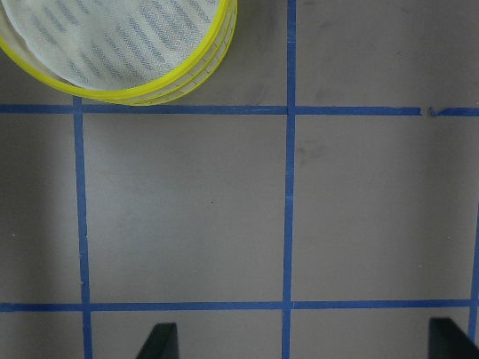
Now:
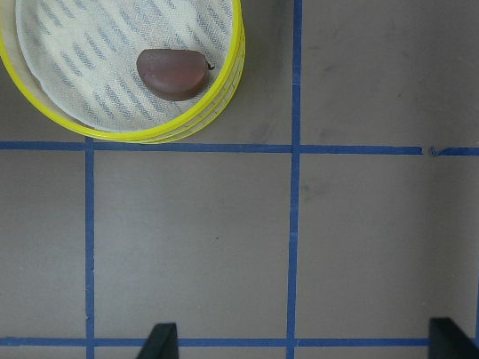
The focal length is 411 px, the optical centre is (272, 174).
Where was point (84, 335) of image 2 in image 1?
[80, 300]
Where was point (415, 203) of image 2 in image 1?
[413, 166]
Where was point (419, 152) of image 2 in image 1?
[418, 113]
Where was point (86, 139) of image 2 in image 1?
[73, 99]
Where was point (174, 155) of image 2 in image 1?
[166, 117]
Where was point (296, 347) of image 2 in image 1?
[292, 310]
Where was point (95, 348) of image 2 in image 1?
[91, 313]
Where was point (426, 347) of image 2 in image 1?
[421, 309]
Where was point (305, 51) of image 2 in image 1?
[300, 7]
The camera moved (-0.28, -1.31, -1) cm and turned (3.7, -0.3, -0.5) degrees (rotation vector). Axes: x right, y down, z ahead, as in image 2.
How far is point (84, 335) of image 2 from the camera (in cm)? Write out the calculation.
Same point in image 1: (80, 300)
Lens distortion: small
With the camera's turn undone = (80, 300) rotated by (-3.7, 0.3, 0.5) degrees = (77, 328)
Shift in x = 77 - 84 = -7 px, too small to triangulate
Depth by eye ≈ 49.9 cm
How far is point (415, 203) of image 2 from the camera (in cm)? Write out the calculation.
Same point in image 1: (413, 166)
Lens distortion: small
With the camera's turn undone = (413, 166) rotated by (-3.7, 0.3, 0.5) degrees = (415, 194)
Shift in y = 194 - 203 = -9 px, too small to triangulate
Depth by eye ≈ 50.2 cm
